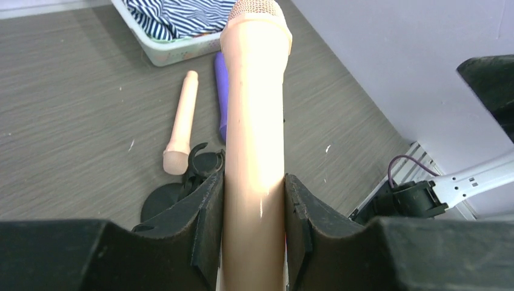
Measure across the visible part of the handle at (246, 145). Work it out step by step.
Physical span ≈ 3.1 cm
Edges: (226, 145), (283, 145)
Span in pixels = 283 − 226 = 57 px
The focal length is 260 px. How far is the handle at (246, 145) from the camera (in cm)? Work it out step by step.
Distance from the camera = focal length × physical span / span in pixels = 260 × 3.1 / 57 = 14.1 cm
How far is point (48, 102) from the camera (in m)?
0.451
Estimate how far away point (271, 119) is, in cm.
14.4
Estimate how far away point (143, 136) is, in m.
0.493
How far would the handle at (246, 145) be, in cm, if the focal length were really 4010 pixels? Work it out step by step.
Distance from the camera = focal length × physical span / span in pixels = 4010 × 3.1 / 57 = 218.1 cm
